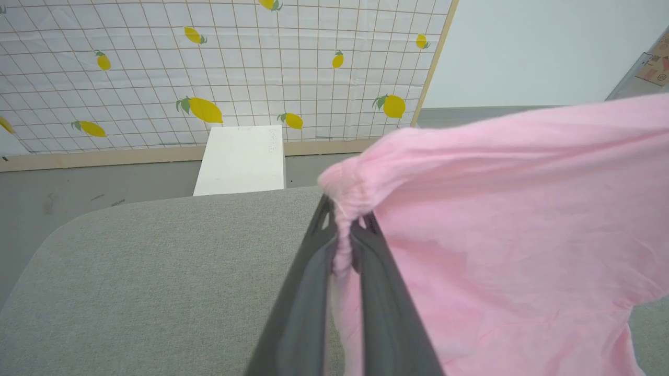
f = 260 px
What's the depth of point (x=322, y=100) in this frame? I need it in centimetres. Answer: It's 78.2 centimetres away.
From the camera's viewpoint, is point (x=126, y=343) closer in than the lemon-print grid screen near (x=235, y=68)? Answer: yep
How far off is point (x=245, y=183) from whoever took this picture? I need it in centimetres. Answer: About 65.6 centimetres.
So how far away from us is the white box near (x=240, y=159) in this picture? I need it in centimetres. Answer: 71.4 centimetres from the camera.
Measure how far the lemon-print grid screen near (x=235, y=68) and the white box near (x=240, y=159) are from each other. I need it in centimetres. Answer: About 23.9 centimetres, straight-line.
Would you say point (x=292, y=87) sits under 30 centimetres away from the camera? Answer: nope
